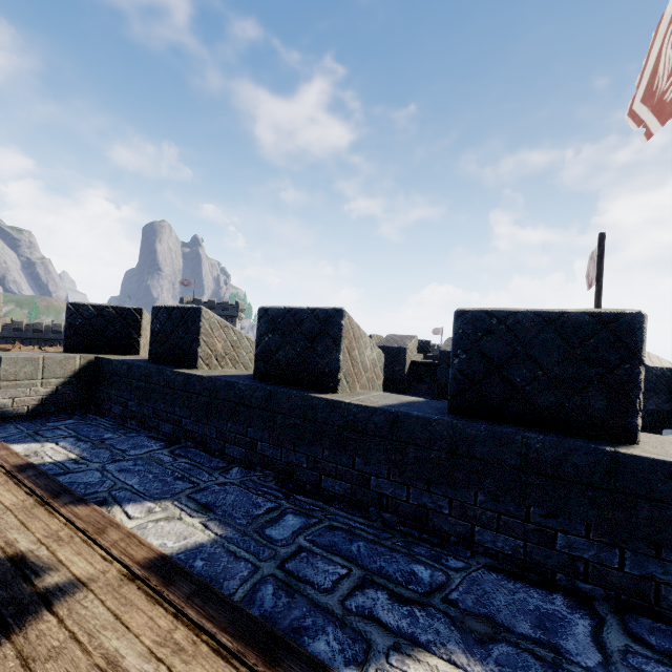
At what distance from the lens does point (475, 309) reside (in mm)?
3068

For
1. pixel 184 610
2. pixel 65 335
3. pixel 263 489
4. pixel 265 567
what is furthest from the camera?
pixel 65 335

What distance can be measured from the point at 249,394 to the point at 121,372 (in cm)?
307

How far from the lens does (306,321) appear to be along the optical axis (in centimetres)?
404

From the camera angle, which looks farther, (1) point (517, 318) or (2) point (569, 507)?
(1) point (517, 318)

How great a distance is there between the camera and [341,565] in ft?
8.04

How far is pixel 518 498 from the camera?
2559 millimetres

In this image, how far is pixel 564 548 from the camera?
94.5 inches

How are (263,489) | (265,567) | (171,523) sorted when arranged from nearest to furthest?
(265,567) < (171,523) < (263,489)

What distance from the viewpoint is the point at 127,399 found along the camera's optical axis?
560 centimetres

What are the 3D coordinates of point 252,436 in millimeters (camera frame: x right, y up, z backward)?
(-1008, -1211, -4059)

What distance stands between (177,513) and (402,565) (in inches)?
77.2

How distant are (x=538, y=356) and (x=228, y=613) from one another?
9.24 feet

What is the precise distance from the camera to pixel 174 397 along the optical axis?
4.90 m

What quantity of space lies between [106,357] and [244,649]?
5810 millimetres

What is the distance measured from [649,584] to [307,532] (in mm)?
2354

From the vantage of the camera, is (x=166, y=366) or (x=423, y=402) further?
(x=166, y=366)

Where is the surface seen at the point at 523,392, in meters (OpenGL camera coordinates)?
(1.57, -0.47, -2.81)

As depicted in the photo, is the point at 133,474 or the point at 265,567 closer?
the point at 265,567

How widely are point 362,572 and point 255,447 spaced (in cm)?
203

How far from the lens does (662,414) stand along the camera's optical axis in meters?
9.35

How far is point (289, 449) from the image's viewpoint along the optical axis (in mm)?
3754

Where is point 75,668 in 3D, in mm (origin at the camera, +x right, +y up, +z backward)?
(-1241, -1580, -1598)
